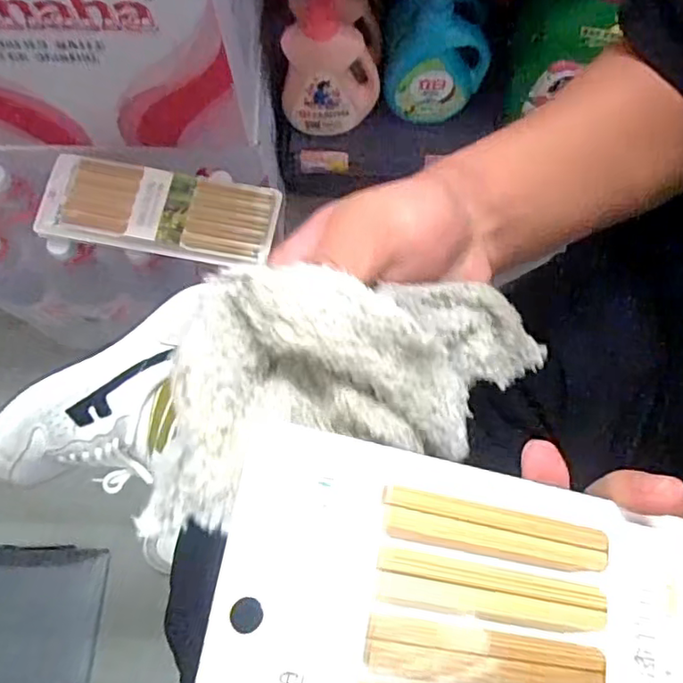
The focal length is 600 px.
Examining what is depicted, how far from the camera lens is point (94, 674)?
0.947 metres

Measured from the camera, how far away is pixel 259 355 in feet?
0.690

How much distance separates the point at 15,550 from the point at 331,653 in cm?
88.6

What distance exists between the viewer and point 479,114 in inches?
37.61

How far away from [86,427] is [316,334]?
0.344 m

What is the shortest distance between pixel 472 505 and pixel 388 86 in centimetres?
87.8

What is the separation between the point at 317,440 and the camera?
0.618 feet

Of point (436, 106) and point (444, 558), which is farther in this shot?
point (436, 106)

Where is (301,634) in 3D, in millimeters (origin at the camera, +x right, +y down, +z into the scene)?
(-11, 83, 171)

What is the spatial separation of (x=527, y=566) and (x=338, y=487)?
6.4 cm

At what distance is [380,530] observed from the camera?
0.583ft

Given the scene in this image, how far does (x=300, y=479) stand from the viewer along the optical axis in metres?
0.185

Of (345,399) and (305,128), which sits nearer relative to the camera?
(345,399)

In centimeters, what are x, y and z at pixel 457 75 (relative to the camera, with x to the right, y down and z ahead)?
(17.3, -39.6, 89.1)

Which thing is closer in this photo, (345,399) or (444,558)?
(444,558)

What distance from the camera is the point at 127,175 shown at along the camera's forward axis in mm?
725

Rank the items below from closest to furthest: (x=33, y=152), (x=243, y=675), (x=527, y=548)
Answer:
1. (x=243, y=675)
2. (x=527, y=548)
3. (x=33, y=152)

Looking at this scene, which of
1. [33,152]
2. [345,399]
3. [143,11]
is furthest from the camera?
[33,152]

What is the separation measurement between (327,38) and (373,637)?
32.28 inches

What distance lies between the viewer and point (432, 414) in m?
0.237

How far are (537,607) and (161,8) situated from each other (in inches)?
23.89

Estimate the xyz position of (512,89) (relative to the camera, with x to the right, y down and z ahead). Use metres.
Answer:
(0.256, -0.378, 0.899)

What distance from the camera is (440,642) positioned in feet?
0.569
